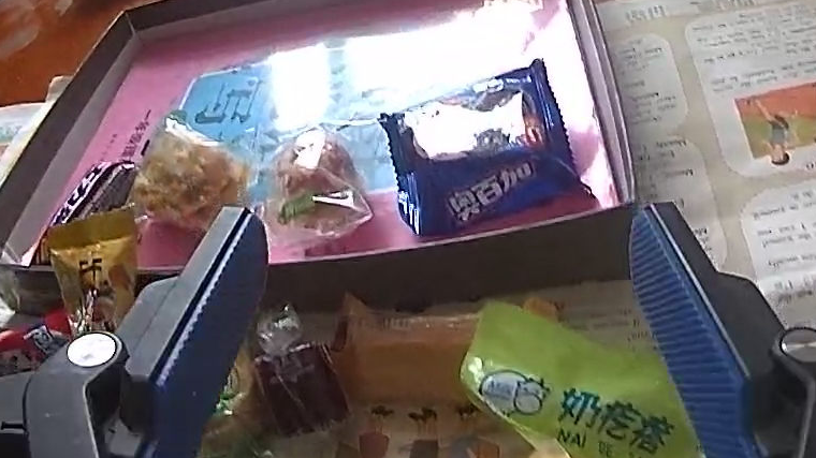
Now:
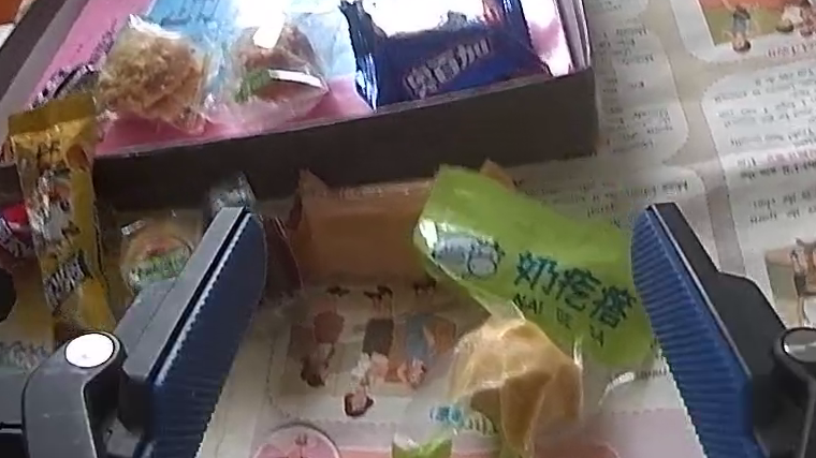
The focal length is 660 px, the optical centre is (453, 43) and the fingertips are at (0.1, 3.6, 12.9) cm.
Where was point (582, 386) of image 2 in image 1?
out of view
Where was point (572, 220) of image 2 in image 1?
[614, 350]
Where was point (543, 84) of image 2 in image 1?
[587, 216]
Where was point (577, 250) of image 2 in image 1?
[618, 383]
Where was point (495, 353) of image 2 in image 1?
out of view
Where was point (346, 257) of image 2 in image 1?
[392, 384]
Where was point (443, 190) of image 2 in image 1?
[489, 326]
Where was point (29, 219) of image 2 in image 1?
[71, 330]
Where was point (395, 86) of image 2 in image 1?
[438, 209]
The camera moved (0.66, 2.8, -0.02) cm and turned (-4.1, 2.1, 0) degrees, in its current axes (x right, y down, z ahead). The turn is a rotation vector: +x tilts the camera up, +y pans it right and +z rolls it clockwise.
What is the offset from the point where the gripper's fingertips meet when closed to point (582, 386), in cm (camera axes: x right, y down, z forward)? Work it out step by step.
In image 1: out of view, so can't triangulate
Depth ≈ 14.7 cm
Right of the camera ≈ 3.2 cm
Down from the camera ≈ 8.6 cm
From the fingertips = (right, down, depth) - fingertips = (3.2, 8.6, 14.7) - (0.1, 3.6, 12.9) = (3.1, 5.0, 1.8) cm
If I closed now, would that point be between the fingertips? no
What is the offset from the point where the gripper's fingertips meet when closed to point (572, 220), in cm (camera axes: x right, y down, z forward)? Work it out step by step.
In image 1: (614, 350)
Lens distortion: too large to triangulate
Depth ≈ 18.7 cm
Right of the camera ≈ 3.5 cm
Down from the camera ≈ 5.2 cm
From the fingertips = (right, down, depth) - fingertips = (3.5, 5.2, 18.7) - (0.1, 3.6, 12.9) = (3.4, 1.6, 5.8) cm
If I closed now, would that point be between the fingertips? no
